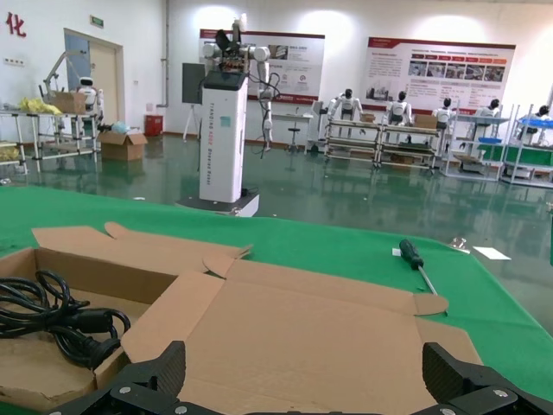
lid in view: yes
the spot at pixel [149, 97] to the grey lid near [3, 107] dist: no grey lid visible
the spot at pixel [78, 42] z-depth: 17.4 feet
